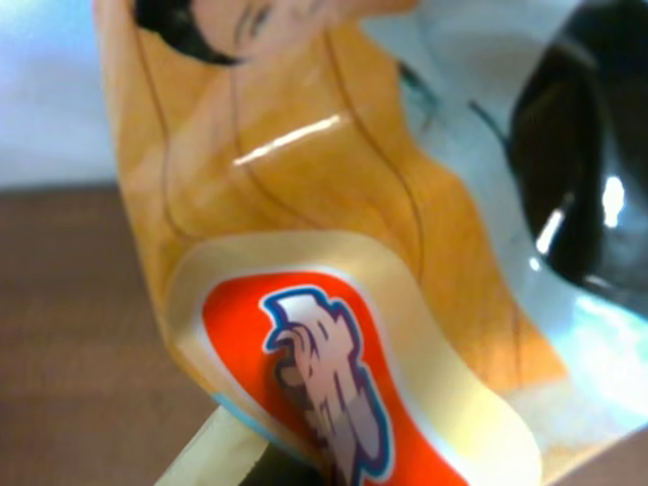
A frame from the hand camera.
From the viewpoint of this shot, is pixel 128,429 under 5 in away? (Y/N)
N
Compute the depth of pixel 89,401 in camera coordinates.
Pixel 89,401 sits about 28.7 cm away.
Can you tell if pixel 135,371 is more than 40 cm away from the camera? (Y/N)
N
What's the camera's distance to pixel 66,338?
I'd say 30.3 cm.
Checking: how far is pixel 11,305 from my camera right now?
About 31.4 cm from the camera.
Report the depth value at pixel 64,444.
28.0 cm, roughly.
